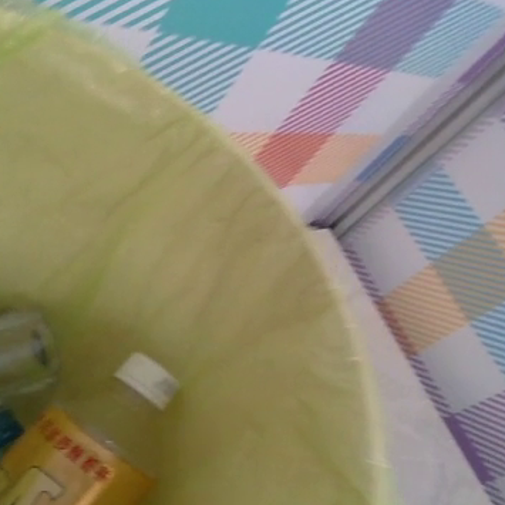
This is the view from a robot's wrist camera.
> Would the gripper have to move left or right to meet the bin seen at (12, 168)?
a: left
b: right
a
> How far in front of the end effector tip, along its axis, is the bin?
a: 103 mm
b: 184 mm
c: 590 mm
d: 330 mm
b
